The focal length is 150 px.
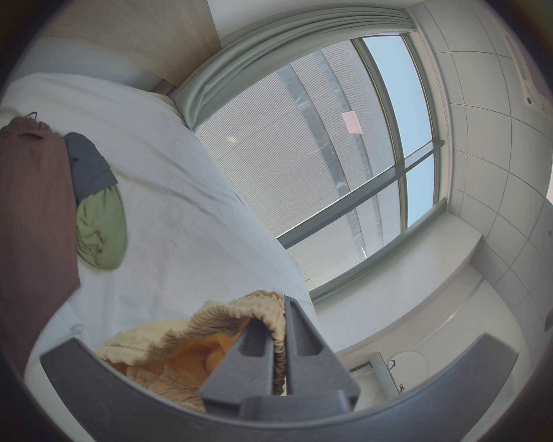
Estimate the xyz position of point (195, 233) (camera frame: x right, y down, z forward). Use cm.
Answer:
(-24.8, 3.7, 42.1)

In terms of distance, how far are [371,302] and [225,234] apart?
2.02m

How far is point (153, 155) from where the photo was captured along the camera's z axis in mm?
378

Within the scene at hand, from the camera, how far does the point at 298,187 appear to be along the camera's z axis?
1364 millimetres

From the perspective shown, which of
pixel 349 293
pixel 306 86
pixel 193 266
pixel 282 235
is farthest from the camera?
pixel 349 293

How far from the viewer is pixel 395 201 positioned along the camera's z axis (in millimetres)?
1628

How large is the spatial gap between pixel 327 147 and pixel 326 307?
1.98m

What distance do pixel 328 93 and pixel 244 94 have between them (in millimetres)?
679

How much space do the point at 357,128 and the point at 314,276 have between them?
181.1 cm

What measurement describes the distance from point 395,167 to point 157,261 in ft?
6.90

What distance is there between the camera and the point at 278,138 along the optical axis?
43.68 inches

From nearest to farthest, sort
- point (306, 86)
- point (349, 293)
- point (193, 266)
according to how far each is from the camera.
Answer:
point (193, 266), point (306, 86), point (349, 293)

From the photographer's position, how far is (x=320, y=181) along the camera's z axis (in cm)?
137.0

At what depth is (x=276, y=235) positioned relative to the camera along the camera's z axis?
160.1 cm

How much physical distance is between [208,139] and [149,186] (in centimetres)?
86.9

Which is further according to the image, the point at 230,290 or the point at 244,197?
the point at 244,197

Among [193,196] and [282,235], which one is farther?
[282,235]

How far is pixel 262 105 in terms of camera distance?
946mm

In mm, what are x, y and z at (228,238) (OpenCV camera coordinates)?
(-200, 69, 603)

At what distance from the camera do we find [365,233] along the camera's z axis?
1738mm

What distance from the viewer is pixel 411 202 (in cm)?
169.4

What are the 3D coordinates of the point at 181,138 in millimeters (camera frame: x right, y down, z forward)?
(-489, -424, 625)

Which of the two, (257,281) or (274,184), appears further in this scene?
(274,184)
